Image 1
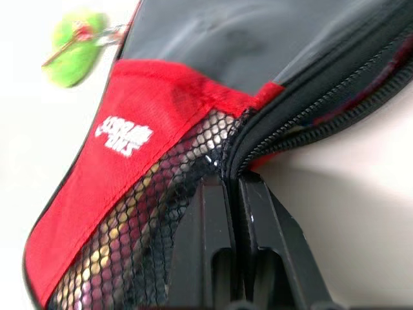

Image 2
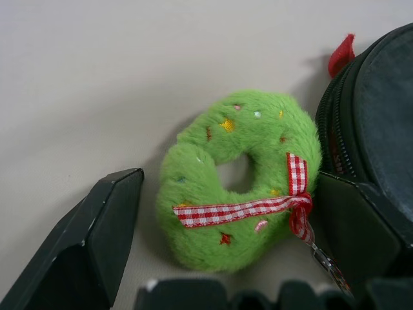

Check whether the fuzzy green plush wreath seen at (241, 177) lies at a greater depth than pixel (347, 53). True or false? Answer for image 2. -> false
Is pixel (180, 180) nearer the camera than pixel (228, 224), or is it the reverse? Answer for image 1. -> pixel (228, 224)
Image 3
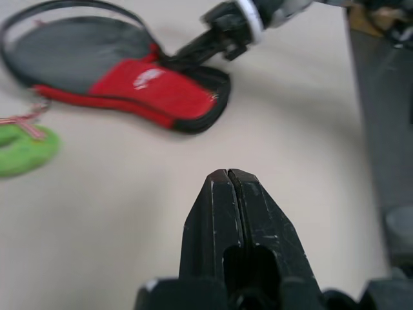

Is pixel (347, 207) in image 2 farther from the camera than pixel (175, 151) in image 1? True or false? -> false
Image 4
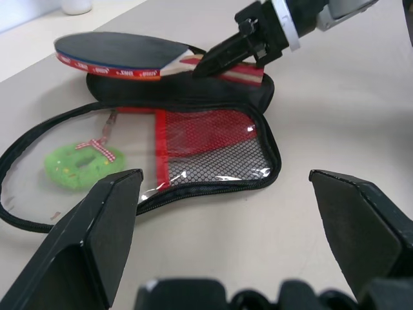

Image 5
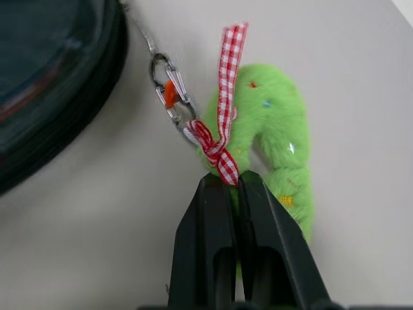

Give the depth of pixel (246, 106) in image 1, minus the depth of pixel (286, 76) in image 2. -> -4.4 centimetres
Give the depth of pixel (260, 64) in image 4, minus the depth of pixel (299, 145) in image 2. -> 18.9 centimetres
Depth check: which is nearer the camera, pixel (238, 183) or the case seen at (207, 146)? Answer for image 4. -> pixel (238, 183)
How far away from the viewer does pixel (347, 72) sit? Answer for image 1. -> 7.9 centimetres
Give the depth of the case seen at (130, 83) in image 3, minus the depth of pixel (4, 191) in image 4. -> 4.5 centimetres
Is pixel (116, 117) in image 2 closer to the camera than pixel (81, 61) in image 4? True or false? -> true
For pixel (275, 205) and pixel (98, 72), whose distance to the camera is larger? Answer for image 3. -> pixel (98, 72)
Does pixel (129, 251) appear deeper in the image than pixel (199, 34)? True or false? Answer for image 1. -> false
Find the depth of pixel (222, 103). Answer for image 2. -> 10.1 centimetres
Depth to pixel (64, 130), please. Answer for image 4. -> 28.5 centimetres
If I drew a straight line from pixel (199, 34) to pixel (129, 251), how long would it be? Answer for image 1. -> 10.8 centimetres
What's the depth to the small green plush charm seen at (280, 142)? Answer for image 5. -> 10.2 centimetres
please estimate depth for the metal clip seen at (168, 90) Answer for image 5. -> 11.2 centimetres
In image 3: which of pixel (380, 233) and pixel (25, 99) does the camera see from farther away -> pixel (25, 99)
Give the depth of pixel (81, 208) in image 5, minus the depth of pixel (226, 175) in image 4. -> -15.2 centimetres
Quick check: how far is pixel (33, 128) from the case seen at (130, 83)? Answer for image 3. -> 10.2 centimetres
